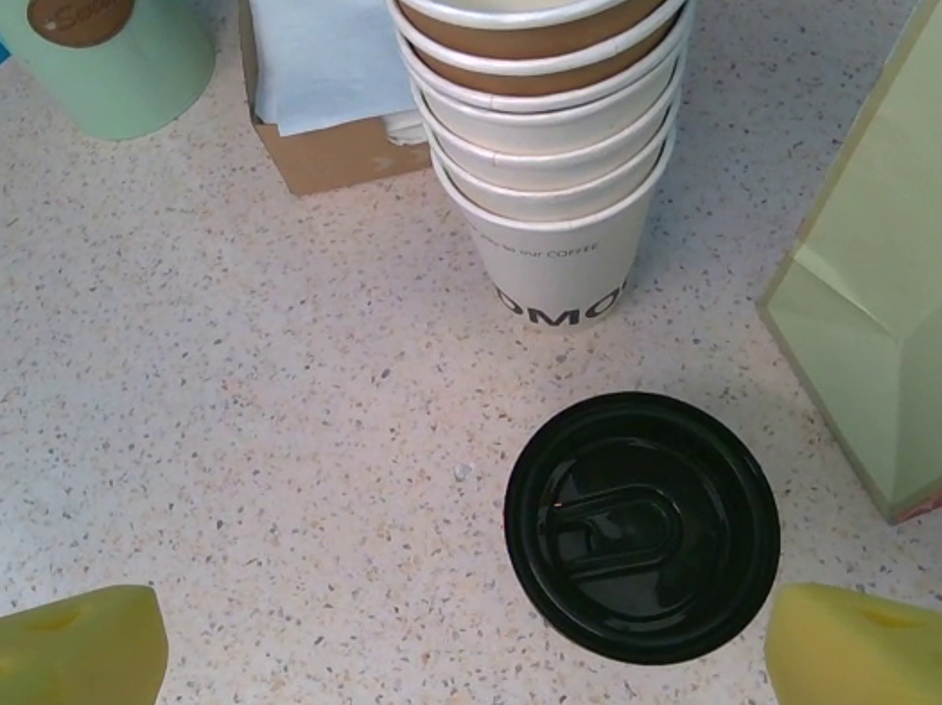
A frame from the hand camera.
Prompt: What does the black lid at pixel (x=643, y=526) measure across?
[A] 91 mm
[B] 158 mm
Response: A

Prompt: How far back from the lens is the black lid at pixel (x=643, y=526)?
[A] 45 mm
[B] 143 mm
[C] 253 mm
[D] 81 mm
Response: C

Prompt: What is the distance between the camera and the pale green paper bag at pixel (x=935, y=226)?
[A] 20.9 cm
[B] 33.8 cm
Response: A

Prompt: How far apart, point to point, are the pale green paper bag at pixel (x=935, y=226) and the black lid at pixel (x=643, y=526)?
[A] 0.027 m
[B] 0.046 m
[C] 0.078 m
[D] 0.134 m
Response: D

